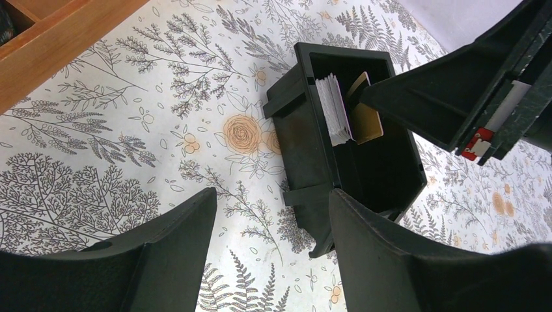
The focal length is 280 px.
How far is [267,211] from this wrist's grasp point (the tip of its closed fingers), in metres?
0.12

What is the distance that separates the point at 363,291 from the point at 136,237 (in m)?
0.07

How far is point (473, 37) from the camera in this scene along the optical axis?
0.51 m

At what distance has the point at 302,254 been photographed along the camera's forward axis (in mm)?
276

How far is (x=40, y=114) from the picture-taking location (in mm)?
196

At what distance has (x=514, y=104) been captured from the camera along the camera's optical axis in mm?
150

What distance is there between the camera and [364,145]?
0.32 m

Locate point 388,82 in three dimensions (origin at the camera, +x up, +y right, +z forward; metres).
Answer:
(0.056, 0.081, 0.204)

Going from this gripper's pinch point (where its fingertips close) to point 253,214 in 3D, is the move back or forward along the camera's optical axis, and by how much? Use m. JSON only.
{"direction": "forward", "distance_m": 0.111}

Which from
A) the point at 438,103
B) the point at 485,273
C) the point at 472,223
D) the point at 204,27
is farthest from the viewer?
the point at 472,223

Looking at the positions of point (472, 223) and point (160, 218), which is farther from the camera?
point (472, 223)

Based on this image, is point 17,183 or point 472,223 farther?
point 472,223

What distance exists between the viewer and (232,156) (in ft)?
0.86

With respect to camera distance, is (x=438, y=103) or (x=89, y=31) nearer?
(x=438, y=103)

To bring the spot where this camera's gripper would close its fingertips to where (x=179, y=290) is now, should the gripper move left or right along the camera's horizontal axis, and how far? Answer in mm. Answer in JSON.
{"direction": "left", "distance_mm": 31}

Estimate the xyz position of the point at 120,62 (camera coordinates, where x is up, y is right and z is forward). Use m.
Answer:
(0.081, -0.131, 0.230)

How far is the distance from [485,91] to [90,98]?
0.882 ft

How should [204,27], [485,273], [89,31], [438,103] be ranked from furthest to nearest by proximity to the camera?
1. [204,27]
2. [89,31]
3. [438,103]
4. [485,273]

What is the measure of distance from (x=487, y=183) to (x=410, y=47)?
0.912ft

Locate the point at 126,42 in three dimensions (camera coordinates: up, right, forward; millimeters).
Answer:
(99, -128, 236)

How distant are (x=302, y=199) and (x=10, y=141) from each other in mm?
217

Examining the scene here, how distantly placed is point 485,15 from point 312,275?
1.716 feet

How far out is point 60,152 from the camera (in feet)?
0.65

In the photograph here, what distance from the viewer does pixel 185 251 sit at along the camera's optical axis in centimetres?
10.0

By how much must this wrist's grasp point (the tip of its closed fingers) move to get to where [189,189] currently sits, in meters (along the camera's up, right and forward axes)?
(-0.007, -0.072, 0.087)

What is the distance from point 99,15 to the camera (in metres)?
0.20

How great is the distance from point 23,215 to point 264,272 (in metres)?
0.18
